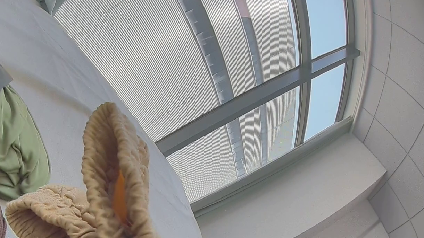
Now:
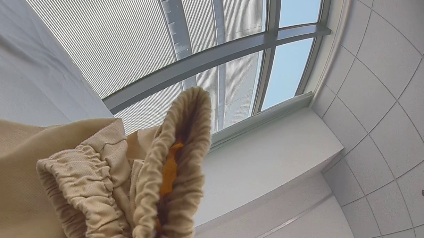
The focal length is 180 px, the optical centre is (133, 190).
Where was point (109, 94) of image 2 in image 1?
[159, 138]
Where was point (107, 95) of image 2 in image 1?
[158, 139]
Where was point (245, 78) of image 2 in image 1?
[285, 110]
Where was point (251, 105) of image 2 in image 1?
[294, 137]
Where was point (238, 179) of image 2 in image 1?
[284, 214]
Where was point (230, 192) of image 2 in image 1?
[276, 226]
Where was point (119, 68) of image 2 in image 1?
[170, 115]
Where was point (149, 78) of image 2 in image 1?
[197, 123]
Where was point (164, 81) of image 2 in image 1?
[211, 126]
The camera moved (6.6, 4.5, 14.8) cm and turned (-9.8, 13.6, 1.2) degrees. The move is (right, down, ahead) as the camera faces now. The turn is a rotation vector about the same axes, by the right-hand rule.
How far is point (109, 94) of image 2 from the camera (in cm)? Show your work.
Same point in image 1: (159, 138)
Lens distortion: too large to triangulate
Depth by eye ≈ 132.6 cm
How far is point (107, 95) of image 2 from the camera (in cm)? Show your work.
Same point in image 1: (158, 139)
Lens distortion: too large to triangulate
Depth by eye ≈ 133.2 cm
